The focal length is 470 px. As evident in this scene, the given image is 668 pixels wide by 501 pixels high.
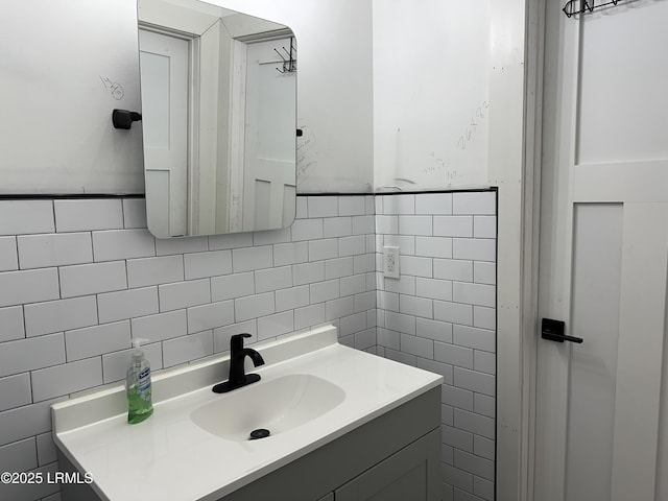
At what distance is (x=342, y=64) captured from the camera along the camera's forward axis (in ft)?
5.98

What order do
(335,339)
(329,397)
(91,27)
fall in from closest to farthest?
(91,27)
(329,397)
(335,339)

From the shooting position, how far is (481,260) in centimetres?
167

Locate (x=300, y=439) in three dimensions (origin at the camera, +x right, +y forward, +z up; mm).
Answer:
(-79, 1101, -441)

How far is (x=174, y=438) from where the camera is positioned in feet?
3.72

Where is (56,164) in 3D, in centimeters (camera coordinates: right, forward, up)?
(-67, 115, 21)

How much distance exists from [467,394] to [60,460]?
52.0 inches

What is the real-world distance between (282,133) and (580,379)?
51.6 inches

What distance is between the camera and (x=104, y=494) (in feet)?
3.02

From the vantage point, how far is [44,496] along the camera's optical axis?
1.16 meters

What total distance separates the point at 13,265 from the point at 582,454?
5.93 feet

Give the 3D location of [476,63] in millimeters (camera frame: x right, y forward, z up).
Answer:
(492, 1634, 647)

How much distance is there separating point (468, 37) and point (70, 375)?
162cm

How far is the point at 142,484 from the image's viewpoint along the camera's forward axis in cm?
95

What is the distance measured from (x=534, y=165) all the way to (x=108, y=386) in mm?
1471

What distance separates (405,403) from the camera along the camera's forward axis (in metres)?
1.35

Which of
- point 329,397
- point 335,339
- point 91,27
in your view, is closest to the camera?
point 91,27

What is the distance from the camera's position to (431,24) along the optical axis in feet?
5.71

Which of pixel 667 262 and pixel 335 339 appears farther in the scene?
pixel 335 339

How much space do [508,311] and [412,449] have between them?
57 cm

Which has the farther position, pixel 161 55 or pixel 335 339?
pixel 335 339

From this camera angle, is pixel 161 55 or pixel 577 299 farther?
pixel 577 299

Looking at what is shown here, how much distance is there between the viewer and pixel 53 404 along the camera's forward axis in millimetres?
1164
